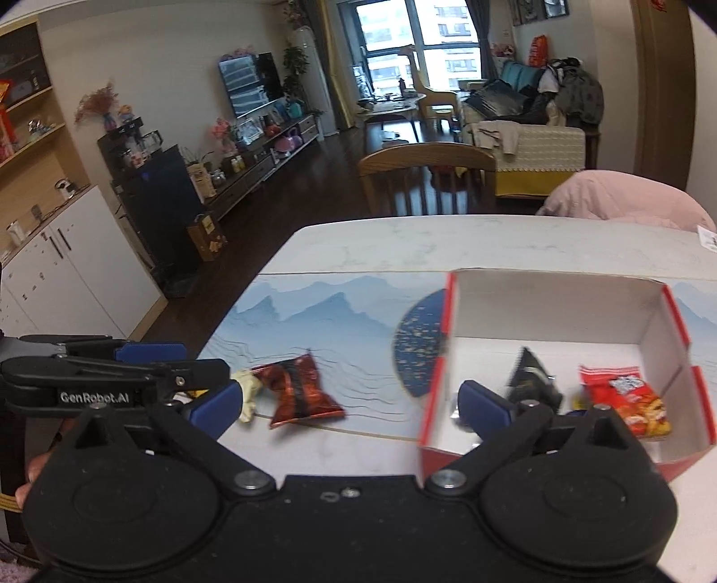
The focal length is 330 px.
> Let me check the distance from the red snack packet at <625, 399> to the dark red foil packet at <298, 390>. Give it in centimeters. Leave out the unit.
35.0
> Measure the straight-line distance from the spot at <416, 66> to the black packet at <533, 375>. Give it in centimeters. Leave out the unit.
468.5
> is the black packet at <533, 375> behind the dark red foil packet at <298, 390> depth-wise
no
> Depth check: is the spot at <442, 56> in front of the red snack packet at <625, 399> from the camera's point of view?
no
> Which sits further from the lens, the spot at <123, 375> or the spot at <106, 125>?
spot at <106, 125>
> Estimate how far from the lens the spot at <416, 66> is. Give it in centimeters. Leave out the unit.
357.8
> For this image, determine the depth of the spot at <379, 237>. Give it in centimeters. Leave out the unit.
65.2
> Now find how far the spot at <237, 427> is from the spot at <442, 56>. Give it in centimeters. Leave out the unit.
496.6
